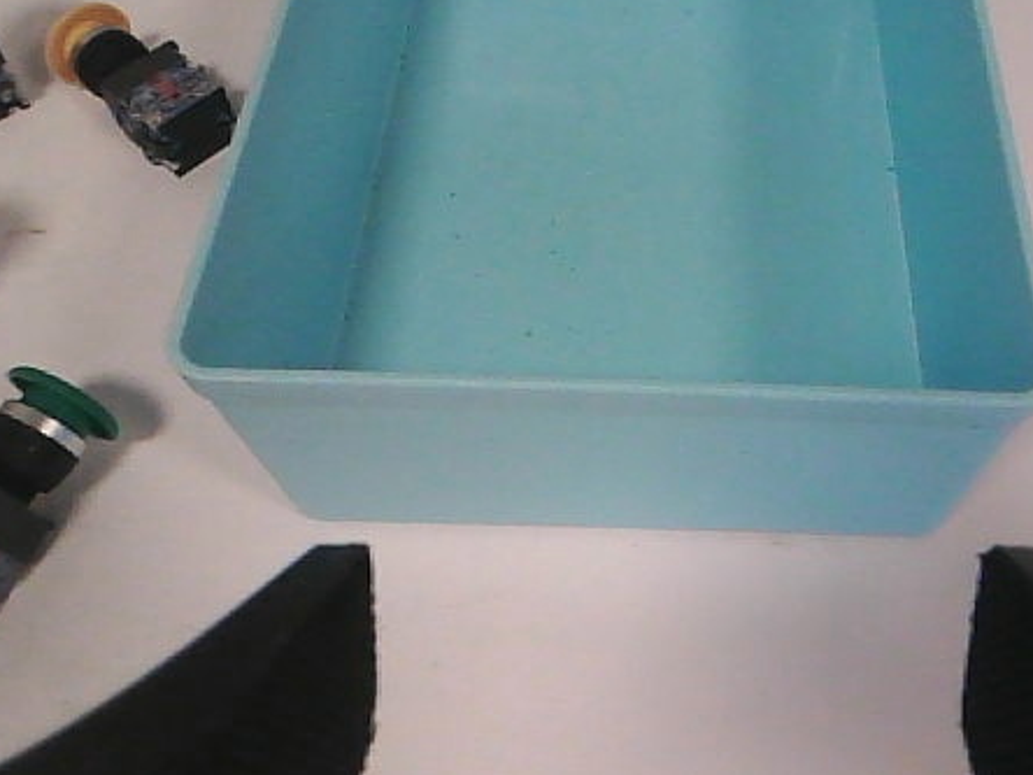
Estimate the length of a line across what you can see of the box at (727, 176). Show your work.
Physical span ≈ 23.4 cm
Opposite edges: (231, 176), (1015, 176)
Apparent span = 1015 - 231 = 784 px
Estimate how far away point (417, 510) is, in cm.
37.0
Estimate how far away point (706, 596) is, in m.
0.374
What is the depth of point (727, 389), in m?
0.299
